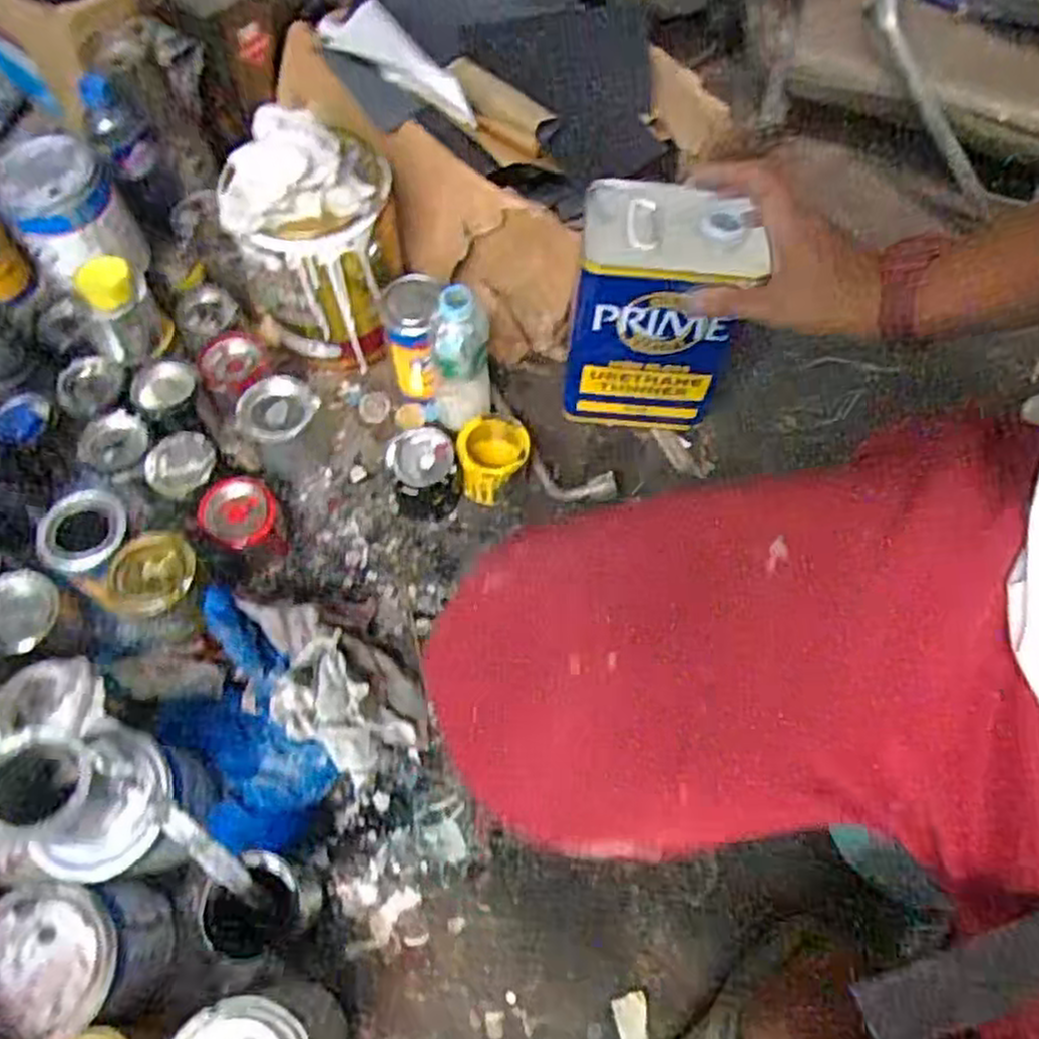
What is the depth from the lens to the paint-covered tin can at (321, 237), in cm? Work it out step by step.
Opposite edges: (309, 112), (309, 358)
True span parallel to the image plane: about 25.6 cm
Apparent span = 358 - 112 = 246 px
Focal length: about 760 px
Depth = focal length * true span / apparent span = 760 * 25.6 / 246 = 79.1 cm
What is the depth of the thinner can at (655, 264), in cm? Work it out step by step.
Opposite edges: (666, 183), (666, 430)
True span parallel to the image plane: about 25.1 cm
Apparent span = 430 - 183 = 247 px
Depth = focal length * true span / apparent span = 760 * 25.1 / 247 = 77.2 cm
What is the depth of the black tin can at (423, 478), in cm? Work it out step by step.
Opposite edges: (423, 426), (422, 520)
True span parallel to the image plane: about 10.0 cm
Apparent span = sqrt((423 - 422)^2 + (520 - 426)^2) = 94 px
Depth = focal length * true span / apparent span = 760 * 10.0 / 94 = 80.9 cm
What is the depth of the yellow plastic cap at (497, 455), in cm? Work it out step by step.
Opposite edges: (491, 414), (491, 506)
True span parallel to the image plane: about 9.9 cm
Apparent span = 506 - 414 = 92 px
Depth = focal length * true span / apparent span = 760 * 9.9 / 92 = 81.8 cm
